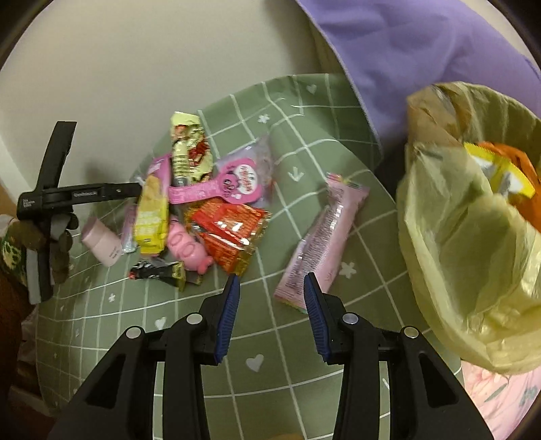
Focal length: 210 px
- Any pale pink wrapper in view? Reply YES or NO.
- YES.
